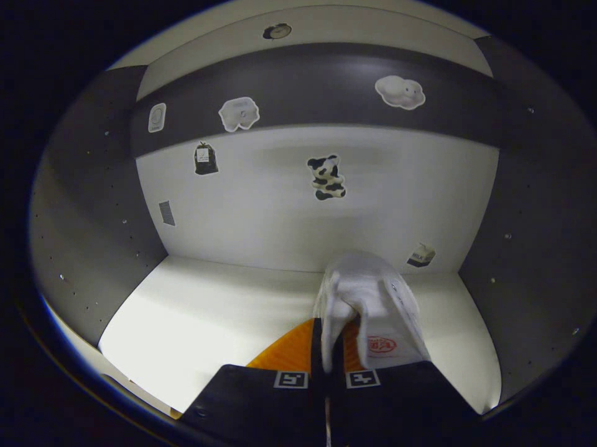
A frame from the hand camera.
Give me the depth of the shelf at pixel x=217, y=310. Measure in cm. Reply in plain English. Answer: Looks like 20 centimeters.
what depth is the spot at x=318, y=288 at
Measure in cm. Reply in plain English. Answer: Close to 24 centimeters.
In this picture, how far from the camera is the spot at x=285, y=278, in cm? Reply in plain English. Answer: 26 centimeters or so.
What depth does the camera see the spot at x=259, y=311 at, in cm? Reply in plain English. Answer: The depth is 21 centimeters.
